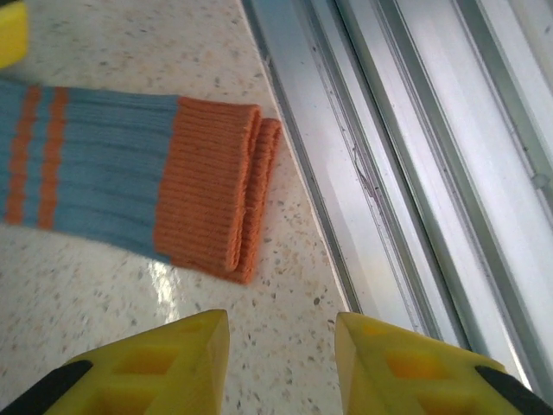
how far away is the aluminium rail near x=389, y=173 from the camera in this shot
The camera is separated from the aluminium rail near x=389, y=173 by 159 mm.
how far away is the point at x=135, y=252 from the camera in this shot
The camera is separated from the point at x=135, y=252 by 165 mm.
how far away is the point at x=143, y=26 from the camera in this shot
The camera is separated from the point at x=143, y=26 by 175 mm.
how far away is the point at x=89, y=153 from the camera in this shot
The camera is separated from the point at x=89, y=153 by 162 mm.
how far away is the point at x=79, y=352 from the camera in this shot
The camera is separated from the point at x=79, y=352 by 171 mm.
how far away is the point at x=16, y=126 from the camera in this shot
The camera is separated from the point at x=16, y=126 by 175 mm.
